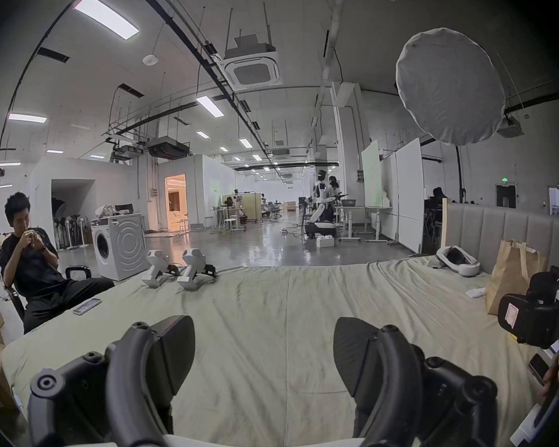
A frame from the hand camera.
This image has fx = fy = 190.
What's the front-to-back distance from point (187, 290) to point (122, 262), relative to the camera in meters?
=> 1.06 metres.
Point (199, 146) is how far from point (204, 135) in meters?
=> 0.53 metres.
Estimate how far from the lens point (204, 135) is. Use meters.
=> 6.92 metres.
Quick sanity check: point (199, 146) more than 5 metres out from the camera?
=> Yes.
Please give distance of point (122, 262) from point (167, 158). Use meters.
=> 5.94 metres.
